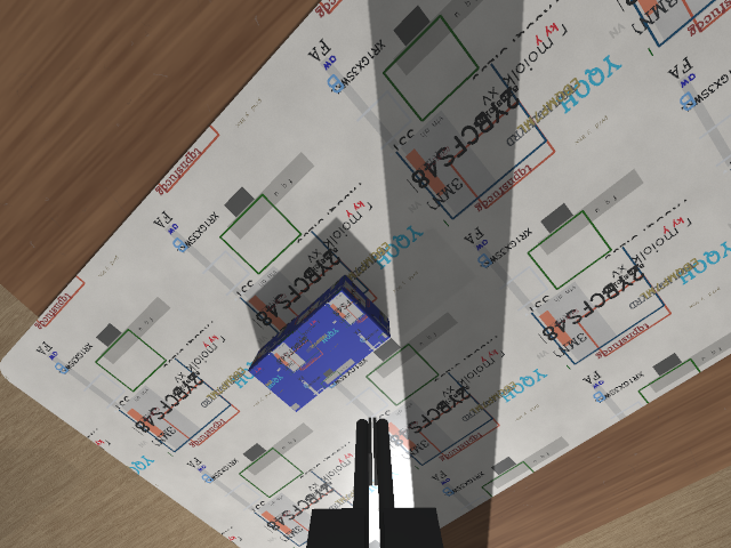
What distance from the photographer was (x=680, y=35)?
0.226 m

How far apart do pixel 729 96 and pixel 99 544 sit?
2.493m

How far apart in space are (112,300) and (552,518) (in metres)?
0.433

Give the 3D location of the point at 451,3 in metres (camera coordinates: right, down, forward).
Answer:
(0.051, -0.160, 0.223)

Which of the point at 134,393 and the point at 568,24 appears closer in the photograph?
the point at 568,24

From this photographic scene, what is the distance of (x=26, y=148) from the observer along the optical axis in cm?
25.7

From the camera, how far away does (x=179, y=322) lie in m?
0.296

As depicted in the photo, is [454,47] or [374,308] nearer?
[454,47]

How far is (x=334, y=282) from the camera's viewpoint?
11.10 inches

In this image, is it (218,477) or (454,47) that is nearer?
(454,47)

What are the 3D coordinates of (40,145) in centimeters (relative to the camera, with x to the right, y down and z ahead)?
(-22.0, -8.7, 25.6)

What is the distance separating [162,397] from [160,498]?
1.737 meters

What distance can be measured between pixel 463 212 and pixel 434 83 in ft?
0.279

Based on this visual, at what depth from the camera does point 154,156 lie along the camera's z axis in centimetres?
25.7

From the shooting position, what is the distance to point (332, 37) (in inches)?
9.05

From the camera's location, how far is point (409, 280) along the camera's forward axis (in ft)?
0.919

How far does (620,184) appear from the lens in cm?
25.5
